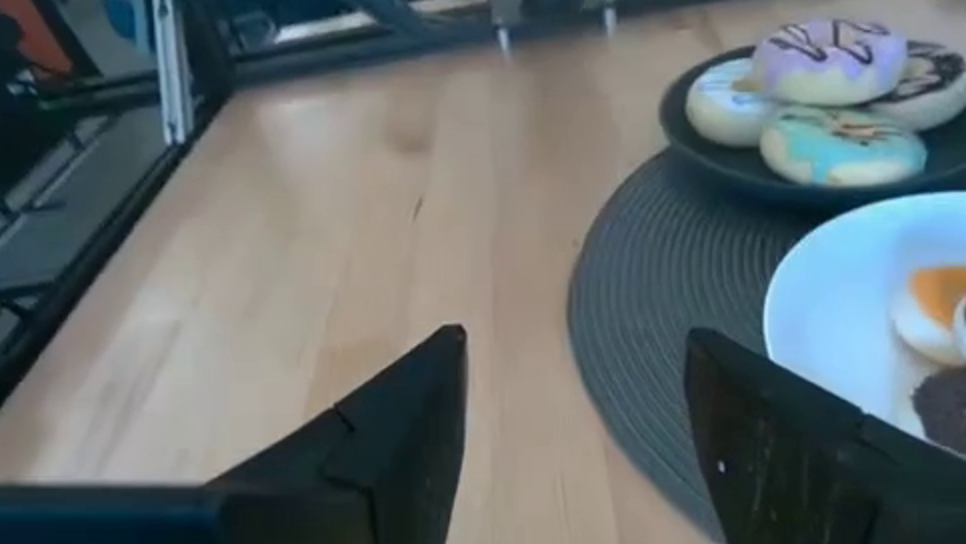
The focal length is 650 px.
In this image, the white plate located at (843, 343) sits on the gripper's right.
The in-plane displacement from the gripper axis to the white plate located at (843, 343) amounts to 5.2 inches to the right and 3.1 inches down.
